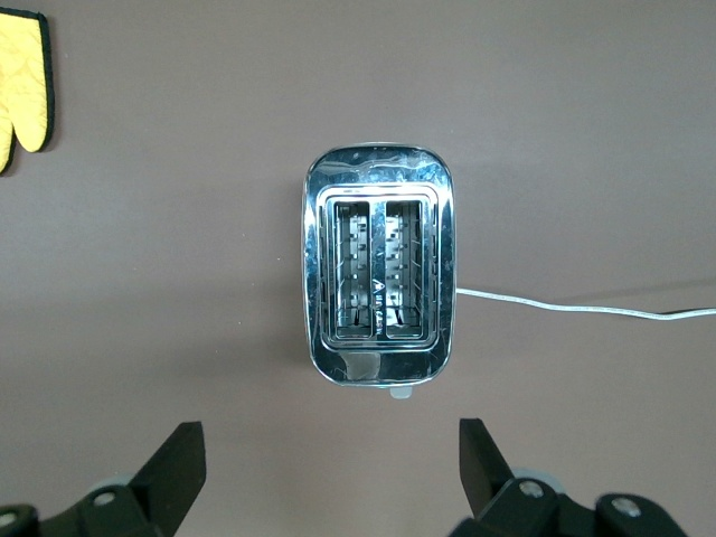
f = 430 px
Prompt: How far away from the viewer does the point at <582, 147> sit? Roughly is fine. Say it as you would aloud.
Response: Fifty-nine centimetres

Prompt: which one is more distant the point at <50, 514> or the point at <675, 84>
Response: The point at <50, 514>

Prompt: the depth at the point at <55, 457>? Roughly is fine. Say it as you would aloud.
Response: Sixty-six centimetres

Prompt: If you stretched a string from the point at <547, 245> straight to the point at <582, 147>, how long would it be? Roughly is fine. Say it as you would aloud.
Response: Fourteen centimetres

Prompt: Between the point at <675, 84> and the point at <50, 514>, what's the distance? Roughly is fine. Say it as you would aloud.
Response: One hundred ten centimetres

Prompt: what depth is the point at <547, 245> at
Roughly is fine. Say it as you would aloud.
Response: Sixty-one centimetres

Prompt: Camera-to-point at <380, 467> range? Roughly is fine. Say it as you would aloud.
Response: Sixty-five centimetres

